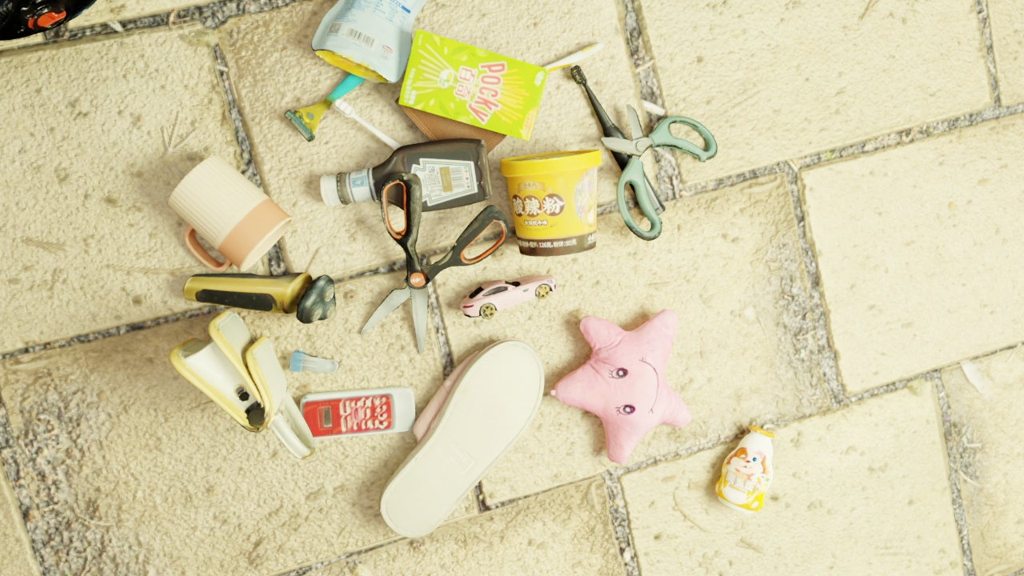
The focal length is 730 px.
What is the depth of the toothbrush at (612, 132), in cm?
91.8
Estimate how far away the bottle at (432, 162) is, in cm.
85.3
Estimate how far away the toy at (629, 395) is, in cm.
91.6
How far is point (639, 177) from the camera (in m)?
0.905
